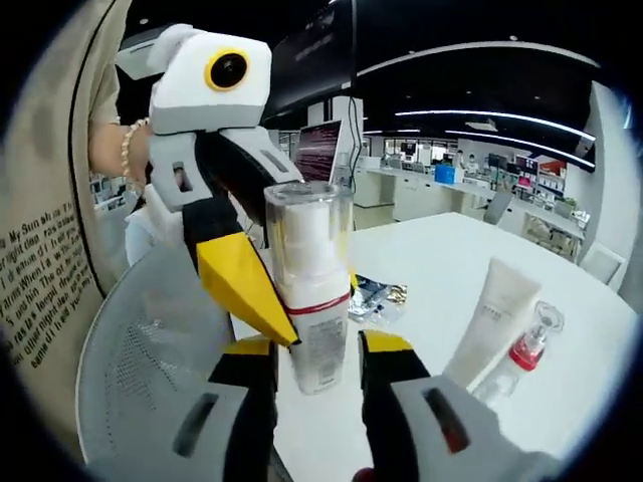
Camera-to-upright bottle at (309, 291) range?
Close to 6.9 centimeters.
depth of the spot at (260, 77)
Close to 9.6 centimeters.
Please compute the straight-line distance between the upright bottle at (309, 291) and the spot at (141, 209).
Estimated: 66.4 centimeters.
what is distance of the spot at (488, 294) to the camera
The camera is 14.1 centimeters from the spot at (488, 294).
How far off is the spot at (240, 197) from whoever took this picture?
The depth is 13.2 centimeters.
